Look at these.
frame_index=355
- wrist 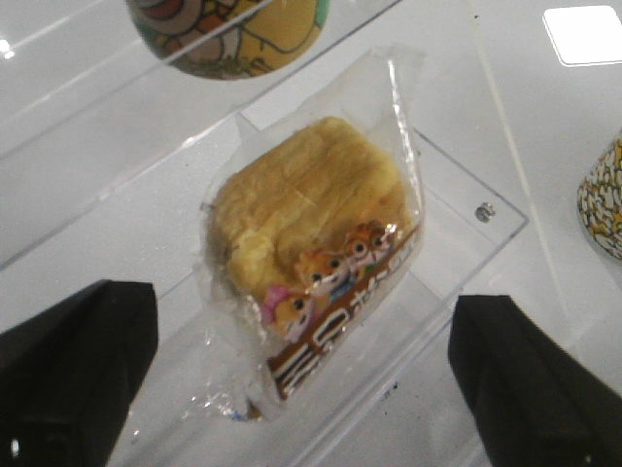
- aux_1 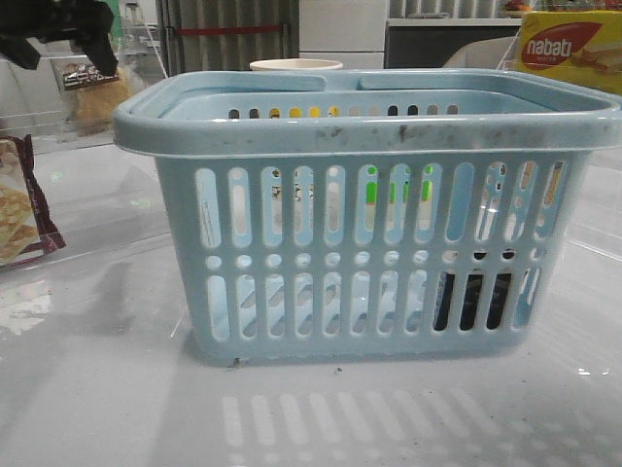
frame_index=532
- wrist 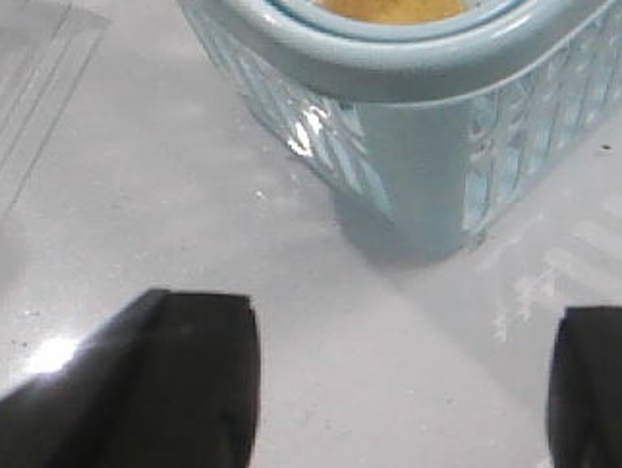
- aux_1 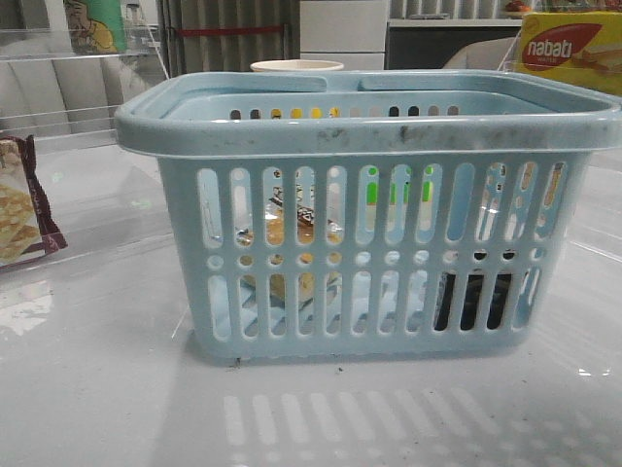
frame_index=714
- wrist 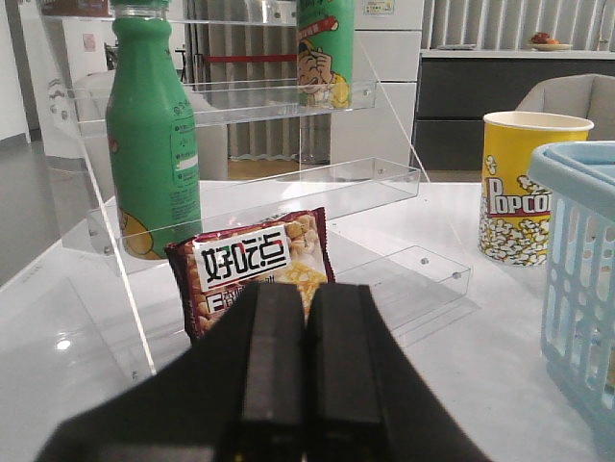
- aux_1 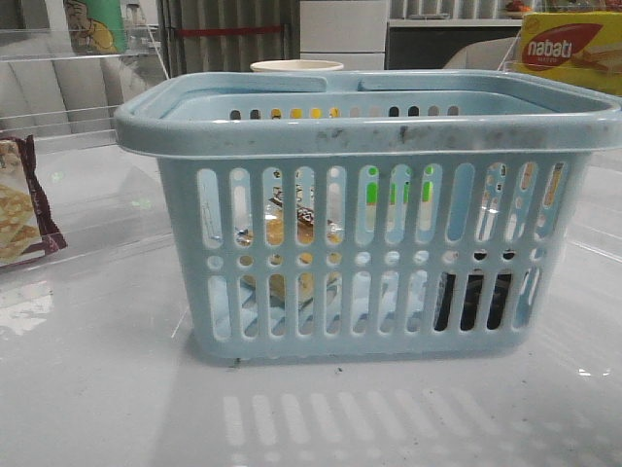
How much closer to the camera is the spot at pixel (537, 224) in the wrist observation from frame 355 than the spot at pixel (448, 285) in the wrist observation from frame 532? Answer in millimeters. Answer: 72
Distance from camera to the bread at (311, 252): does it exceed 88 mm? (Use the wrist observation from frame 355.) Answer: Yes.
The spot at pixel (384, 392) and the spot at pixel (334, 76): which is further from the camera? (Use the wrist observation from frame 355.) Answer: spot at pixel (334, 76)
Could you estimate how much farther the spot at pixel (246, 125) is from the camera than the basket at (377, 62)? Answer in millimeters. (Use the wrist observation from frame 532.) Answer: 229
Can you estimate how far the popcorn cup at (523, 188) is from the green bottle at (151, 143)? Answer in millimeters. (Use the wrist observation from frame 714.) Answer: 425
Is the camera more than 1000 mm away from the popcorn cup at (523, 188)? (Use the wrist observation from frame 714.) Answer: No.
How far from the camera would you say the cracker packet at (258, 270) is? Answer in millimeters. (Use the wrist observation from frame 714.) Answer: 375
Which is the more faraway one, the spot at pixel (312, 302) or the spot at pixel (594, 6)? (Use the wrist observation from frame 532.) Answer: spot at pixel (312, 302)
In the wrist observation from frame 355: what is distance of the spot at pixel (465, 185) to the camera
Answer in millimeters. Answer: 364
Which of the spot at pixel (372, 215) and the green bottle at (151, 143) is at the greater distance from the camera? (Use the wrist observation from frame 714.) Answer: spot at pixel (372, 215)
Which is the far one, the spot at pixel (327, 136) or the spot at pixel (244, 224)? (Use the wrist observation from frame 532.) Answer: spot at pixel (244, 224)
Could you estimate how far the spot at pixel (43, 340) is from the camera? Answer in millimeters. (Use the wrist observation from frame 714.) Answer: 448
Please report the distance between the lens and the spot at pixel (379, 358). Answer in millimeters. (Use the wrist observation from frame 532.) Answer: 409
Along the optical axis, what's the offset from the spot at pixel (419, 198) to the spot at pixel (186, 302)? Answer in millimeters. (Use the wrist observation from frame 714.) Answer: -498
